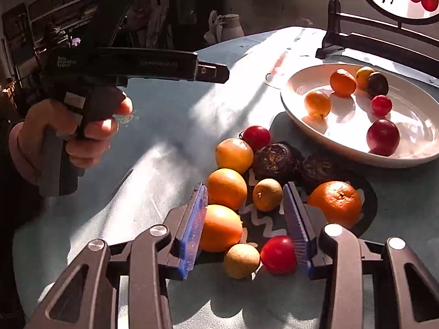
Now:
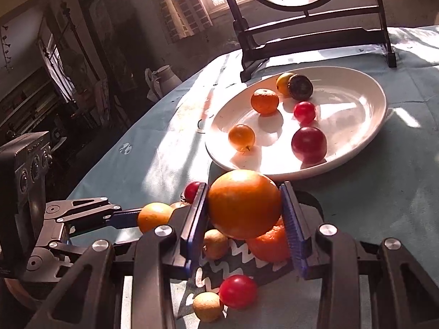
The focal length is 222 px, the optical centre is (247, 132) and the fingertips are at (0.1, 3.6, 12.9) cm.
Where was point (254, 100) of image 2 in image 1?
[335, 77]
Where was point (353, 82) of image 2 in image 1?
[425, 105]
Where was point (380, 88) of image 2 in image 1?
out of view
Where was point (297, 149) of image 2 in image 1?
[371, 136]
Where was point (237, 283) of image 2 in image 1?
[285, 244]
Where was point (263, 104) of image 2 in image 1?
[343, 84]
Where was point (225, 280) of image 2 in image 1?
[271, 238]
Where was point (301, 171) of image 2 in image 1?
[370, 155]
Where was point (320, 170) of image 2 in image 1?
[384, 163]
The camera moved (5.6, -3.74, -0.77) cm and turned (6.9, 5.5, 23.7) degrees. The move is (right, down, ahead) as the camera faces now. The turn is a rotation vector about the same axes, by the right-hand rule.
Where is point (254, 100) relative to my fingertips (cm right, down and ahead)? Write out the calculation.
In image 1: (335, 77)
Lens distortion: too large to triangulate
Depth ≈ 34.2 cm
Right of the camera = (x - centre x) * depth / focal length = (254 - 247) * 34.2 / 222 = 1.1 cm
Down from the camera = (y - centre y) * depth / focal length = (100 - 132) * 34.2 / 222 = -4.9 cm
From the fingertips = (right, down, depth) - fingertips = (1.1, -4.9, 34.2) - (0.1, 3.6, 12.9) = (1.0, -8.5, 21.3) cm
If I closed now, would that point be between the fingertips? no
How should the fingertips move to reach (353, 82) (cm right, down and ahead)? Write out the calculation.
In image 1: (425, 105)
Lens distortion: too large to triangulate
Depth ≈ 30.9 cm
Right of the camera ≈ 16.4 cm
Down from the camera ≈ -7.7 cm
From the fingertips = (right, down, depth) - fingertips = (16.4, -7.7, 30.9) - (0.1, 3.6, 12.9) = (16.3, -11.3, 18.0) cm
If I closed now, would that point be between the fingertips? no
